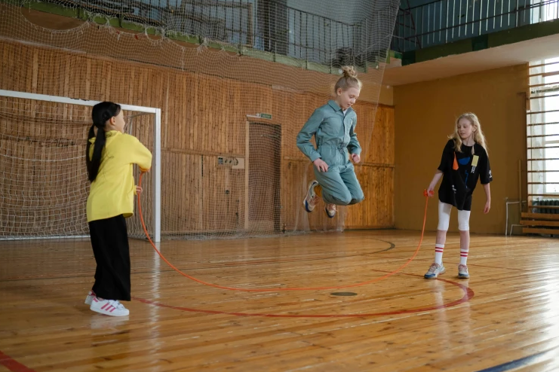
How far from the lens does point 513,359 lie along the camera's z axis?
2.12 metres

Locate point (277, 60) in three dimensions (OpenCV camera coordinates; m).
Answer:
(-0.03, -2.32, 9.84)

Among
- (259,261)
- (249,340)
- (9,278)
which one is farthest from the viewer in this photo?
(259,261)

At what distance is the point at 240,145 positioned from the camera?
1070 cm

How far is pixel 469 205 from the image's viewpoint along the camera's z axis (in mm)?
4472

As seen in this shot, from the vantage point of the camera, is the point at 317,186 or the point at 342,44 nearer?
the point at 317,186

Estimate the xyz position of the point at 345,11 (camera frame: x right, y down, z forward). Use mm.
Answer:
(981, -2580, 7868)

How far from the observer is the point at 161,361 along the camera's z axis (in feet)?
6.89

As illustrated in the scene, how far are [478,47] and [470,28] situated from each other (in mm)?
2157

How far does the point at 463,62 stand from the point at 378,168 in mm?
3308

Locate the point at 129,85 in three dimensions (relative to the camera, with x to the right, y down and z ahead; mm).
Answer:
(-2620, -1758, 9339)

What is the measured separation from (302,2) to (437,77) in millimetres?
5518

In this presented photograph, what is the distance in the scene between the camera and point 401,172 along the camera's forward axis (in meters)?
13.6

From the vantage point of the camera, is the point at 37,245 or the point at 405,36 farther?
the point at 405,36

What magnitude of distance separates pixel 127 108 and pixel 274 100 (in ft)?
12.4

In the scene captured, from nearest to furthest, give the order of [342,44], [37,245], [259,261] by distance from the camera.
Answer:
[259,261], [37,245], [342,44]

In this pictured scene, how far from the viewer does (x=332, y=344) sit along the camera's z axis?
93.4 inches

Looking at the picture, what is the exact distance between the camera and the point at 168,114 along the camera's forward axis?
9.74 meters

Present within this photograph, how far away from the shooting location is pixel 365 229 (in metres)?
13.0

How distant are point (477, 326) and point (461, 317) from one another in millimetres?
223

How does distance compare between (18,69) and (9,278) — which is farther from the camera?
(18,69)

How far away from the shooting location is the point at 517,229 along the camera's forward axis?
11308 millimetres

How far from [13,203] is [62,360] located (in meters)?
6.72
